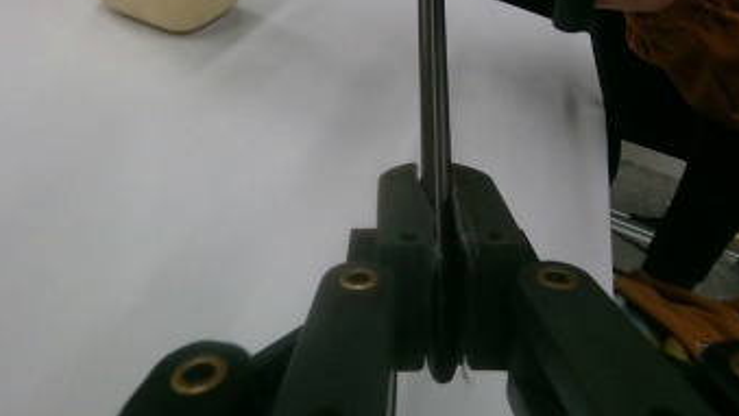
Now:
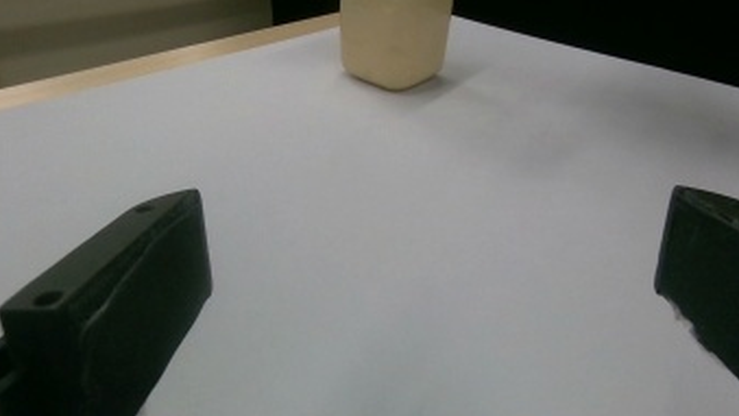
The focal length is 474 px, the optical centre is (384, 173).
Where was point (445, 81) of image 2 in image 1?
[246, 15]
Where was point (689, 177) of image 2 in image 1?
[509, 131]
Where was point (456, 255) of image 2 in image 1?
[275, 287]
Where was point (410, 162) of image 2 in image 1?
[207, 147]
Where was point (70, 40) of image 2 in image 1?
out of view
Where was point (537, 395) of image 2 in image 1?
out of view
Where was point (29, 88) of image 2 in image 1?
out of view
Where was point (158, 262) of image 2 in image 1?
on the gripper
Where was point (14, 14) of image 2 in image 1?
out of view
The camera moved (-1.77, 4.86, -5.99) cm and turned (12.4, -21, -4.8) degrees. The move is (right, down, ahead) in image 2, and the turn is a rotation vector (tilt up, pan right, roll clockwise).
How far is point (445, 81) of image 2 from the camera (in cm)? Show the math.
Match in image 1: (246, 15)
Lens distortion: small
Corrected for the turn = (246, 15) rotated by (-12.4, 21, 4.8) degrees = (435, 124)
Shift in y = 124 − 81 = 43 px
Pixels from centre = 124 − 173 = -49 px
Depth = (focal length × move down − pixels from centre × move ahead) ÷ shift = (474 × 4.86 − (-49) × (-5.99)) ÷ 43 = (2303.64 − 293.51) ÷ 43 = 2010.13 ÷ 43 = 46.7 cm
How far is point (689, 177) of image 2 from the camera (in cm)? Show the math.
Match in image 1: (509, 131)
Lens distortion: small
Corrected for the turn = (509, 131) rotated by (-12.4, 21, 4.8) degrees = (727, 258)
Shift in y = 258 − 177 = 81 px
Pixels from centre = 258 − 173 = 85 px
Depth = (focal length × move down − pixels from centre × move ahead) ÷ shift = (474 × 4.86 − 85 × (-5.99)) ÷ 81 = (2303.64 − (-509.15)) ÷ 81 = 2812.79 ÷ 81 = 34.7 cm
